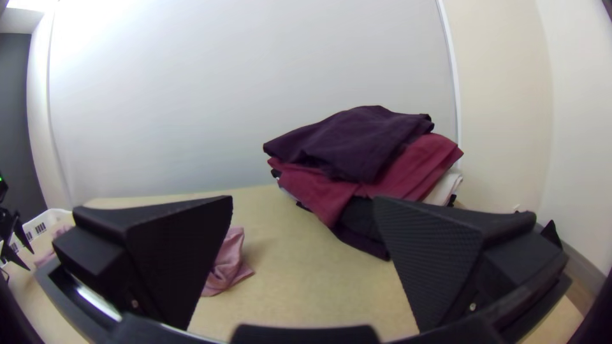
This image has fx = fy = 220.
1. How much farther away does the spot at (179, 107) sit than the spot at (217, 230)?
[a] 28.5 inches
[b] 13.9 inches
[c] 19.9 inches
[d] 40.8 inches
c
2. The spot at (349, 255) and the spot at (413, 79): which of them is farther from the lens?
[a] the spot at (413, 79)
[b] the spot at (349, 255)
a
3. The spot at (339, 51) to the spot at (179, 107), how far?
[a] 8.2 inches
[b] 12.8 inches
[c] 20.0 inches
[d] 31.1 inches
c
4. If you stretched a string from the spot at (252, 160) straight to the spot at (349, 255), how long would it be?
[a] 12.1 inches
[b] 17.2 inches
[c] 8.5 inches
b
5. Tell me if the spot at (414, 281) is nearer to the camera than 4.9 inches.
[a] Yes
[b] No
a
